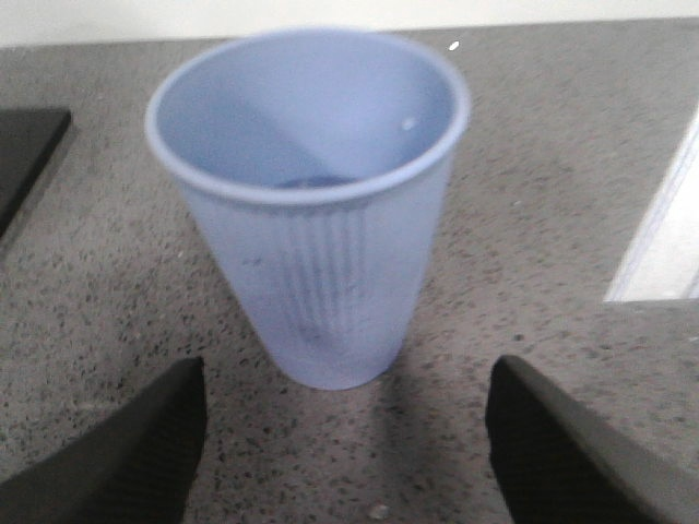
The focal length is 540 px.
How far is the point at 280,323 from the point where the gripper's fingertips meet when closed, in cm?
5.0

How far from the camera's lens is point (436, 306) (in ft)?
0.735

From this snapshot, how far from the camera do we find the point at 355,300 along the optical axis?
14.8cm

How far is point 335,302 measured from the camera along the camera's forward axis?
14.7 cm

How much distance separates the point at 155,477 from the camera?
0.084 metres

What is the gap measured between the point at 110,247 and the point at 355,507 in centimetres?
16.2

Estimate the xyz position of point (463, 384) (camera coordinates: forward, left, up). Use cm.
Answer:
(19.9, -4.3, -5.0)

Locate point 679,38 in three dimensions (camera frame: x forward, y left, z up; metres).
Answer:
(0.382, -0.235, 0.148)

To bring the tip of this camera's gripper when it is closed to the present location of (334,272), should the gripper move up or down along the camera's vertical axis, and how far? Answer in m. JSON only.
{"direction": "up", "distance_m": 0.026}

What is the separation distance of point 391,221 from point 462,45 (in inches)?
11.76

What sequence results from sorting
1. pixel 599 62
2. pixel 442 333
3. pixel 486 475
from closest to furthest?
pixel 486 475, pixel 442 333, pixel 599 62

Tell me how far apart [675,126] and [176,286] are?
0.935ft

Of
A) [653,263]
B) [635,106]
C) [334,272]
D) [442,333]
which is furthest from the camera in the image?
[635,106]

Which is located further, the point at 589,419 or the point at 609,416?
the point at 609,416

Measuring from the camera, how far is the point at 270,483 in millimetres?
176

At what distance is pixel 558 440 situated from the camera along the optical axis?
0.081 meters

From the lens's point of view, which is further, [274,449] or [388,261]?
[274,449]

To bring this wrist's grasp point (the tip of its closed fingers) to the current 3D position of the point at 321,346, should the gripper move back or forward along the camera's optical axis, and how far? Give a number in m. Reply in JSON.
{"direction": "forward", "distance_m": 0.053}

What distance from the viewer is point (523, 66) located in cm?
36.0

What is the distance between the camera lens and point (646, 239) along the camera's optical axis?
0.808ft

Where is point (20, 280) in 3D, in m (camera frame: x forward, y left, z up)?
(0.240, 0.144, -0.014)

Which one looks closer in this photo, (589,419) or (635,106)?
(589,419)

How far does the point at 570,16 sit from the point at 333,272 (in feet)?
1.208

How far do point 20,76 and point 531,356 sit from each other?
36.9 centimetres

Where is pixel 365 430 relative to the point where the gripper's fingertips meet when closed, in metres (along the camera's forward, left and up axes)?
(0.071, -0.004, -0.031)

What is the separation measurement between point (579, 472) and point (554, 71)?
33.3 cm

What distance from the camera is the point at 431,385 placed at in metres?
0.199
